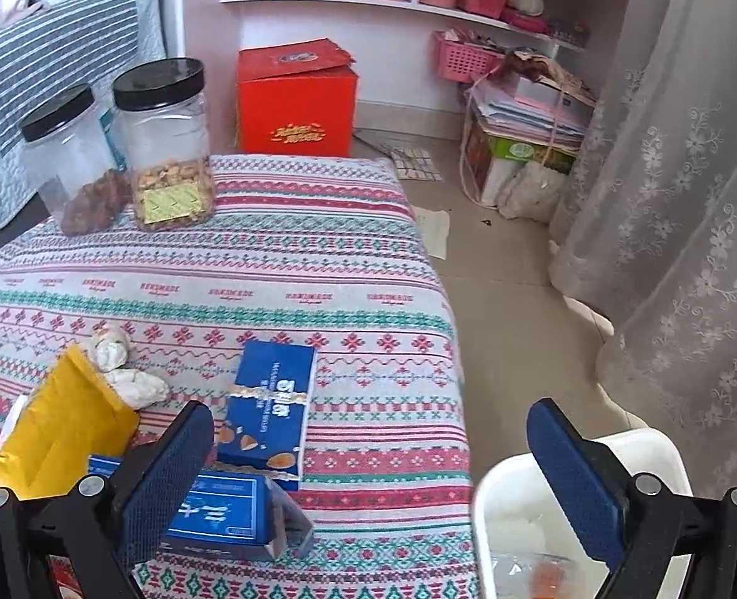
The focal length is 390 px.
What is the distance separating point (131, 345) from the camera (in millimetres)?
283

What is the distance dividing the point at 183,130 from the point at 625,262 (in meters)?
0.708

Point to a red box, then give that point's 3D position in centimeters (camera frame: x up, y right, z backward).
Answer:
(297,102), at (42.2, -15.2, -74.5)

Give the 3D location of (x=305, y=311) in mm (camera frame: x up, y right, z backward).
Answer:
(-10, -54, -329)

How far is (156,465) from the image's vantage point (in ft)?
0.238

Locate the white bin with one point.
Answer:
(498, 484)

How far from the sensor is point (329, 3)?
86.3 centimetres

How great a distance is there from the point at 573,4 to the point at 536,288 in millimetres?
785

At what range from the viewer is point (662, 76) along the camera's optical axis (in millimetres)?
389

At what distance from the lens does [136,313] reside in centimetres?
30.5

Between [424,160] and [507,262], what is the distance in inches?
17.19

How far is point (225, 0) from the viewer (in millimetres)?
707

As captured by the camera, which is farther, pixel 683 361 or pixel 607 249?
pixel 607 249

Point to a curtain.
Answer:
(717, 202)

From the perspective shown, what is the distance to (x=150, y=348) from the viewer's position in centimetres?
28.5

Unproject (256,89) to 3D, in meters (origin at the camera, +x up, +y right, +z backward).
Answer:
(0.435, -0.234, -0.697)

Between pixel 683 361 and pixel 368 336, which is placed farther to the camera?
pixel 683 361

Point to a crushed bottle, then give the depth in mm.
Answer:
(542,584), 307 mm

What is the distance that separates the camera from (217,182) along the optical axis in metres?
0.435

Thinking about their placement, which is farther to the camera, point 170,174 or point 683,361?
point 683,361

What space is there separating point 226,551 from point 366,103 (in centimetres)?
121.2

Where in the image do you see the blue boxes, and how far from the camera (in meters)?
(272,403), 0.250 meters
